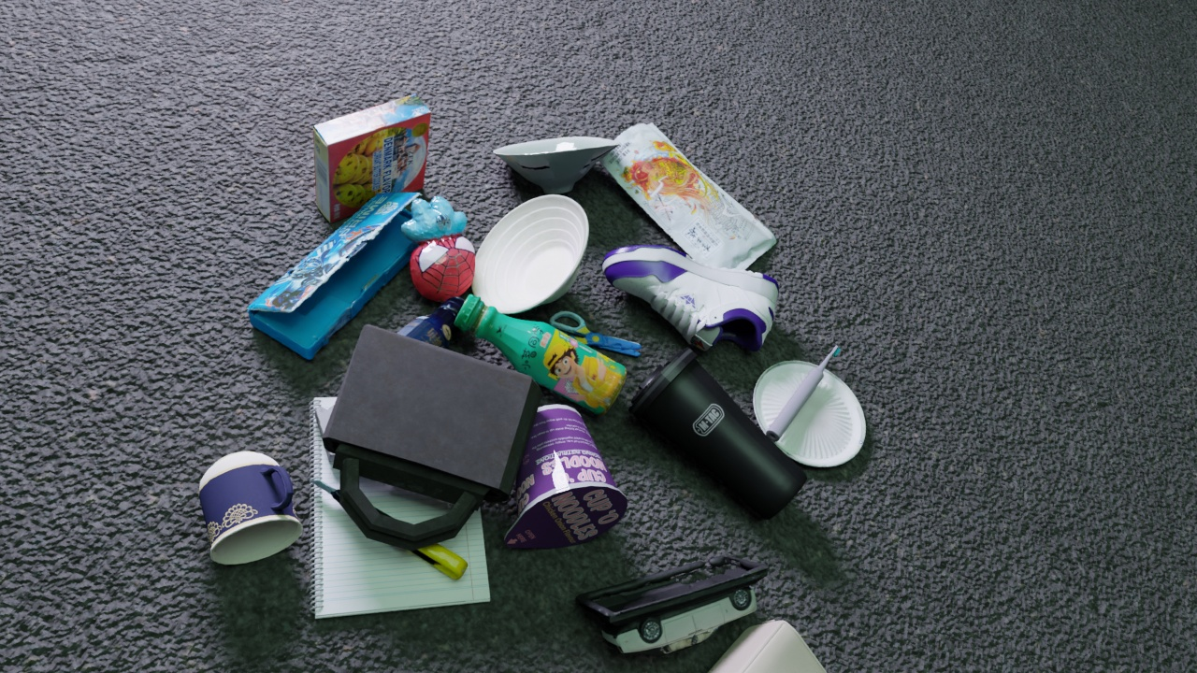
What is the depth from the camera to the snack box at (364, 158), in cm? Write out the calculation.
Edges: (418, 97), (329, 221)
Actual span parallel to the image plane ≈ 19.5 cm
Span in the image = √((418 - 329)² + (221 - 97)²) = 153 px
Focal length ≈ 860 px
Distance from the camera = focal length · actual span / span in the image = 860 · 19.5 / 153 = 109.6 cm
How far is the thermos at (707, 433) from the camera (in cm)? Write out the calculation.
Edges: (654, 373), (780, 511)
Actual span parallel to the image plane ≈ 22.3 cm
Span in the image = √((780 - 654)² + (511 - 373)²) = 187 px
Distance from the camera = focal length · actual span / span in the image = 860 · 22.3 / 187 = 102.6 cm
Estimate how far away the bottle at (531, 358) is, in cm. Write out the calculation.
Edges: (459, 308), (618, 394)
Actual span parallel to the image plane ≈ 21.5 cm
Span in the image = √((618 - 459)² + (394 - 308)²) = 181 px
Distance from the camera = focal length · actual span / span in the image = 860 · 21.5 / 181 = 102.2 cm
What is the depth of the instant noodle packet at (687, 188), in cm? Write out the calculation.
Edges: (616, 137), (754, 262)
Actual span parallel to the image plane ≈ 27.4 cm
Span in the image = √((754 - 616)² + (262 - 137)²) = 186 px
Distance from the camera = focal length · actual span / span in the image = 860 · 27.4 / 186 = 126.7 cm
